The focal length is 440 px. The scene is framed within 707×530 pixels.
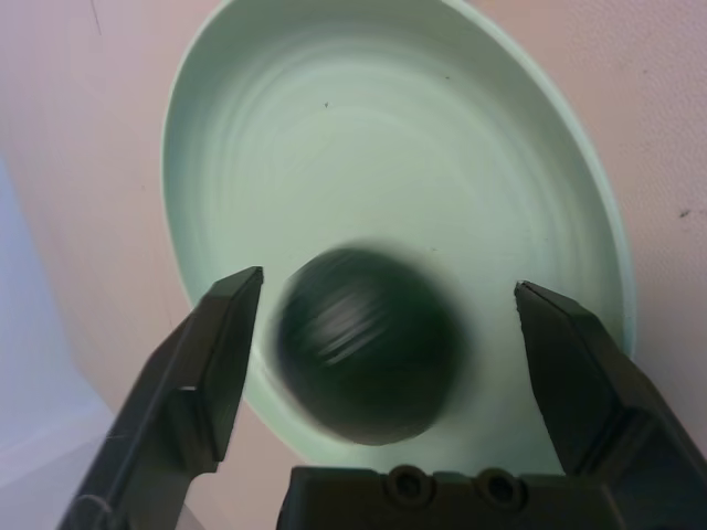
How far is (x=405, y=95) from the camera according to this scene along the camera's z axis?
0.460 ft

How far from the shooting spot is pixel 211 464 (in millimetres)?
89

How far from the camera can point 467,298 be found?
15.0cm

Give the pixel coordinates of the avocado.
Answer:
(365, 346)

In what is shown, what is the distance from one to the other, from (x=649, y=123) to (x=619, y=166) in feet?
0.036

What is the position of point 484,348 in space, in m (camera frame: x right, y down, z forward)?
(0.046, 0.028, 0.152)

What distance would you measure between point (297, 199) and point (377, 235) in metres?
0.044

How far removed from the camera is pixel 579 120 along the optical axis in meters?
0.110

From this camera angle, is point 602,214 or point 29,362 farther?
point 29,362

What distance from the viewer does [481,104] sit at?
12.7 cm

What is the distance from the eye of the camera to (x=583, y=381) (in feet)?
0.287

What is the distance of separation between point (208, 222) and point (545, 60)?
181 millimetres

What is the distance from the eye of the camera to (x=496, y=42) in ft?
0.381

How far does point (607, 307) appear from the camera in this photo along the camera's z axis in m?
0.119

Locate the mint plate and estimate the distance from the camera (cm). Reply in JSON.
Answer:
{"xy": [442, 145], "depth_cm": 13.8}

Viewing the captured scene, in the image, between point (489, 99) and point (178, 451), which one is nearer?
point (178, 451)

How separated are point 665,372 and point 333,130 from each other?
12.9 cm

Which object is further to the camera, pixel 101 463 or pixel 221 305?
pixel 221 305

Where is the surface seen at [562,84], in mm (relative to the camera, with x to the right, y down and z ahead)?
(53, -46, 109)
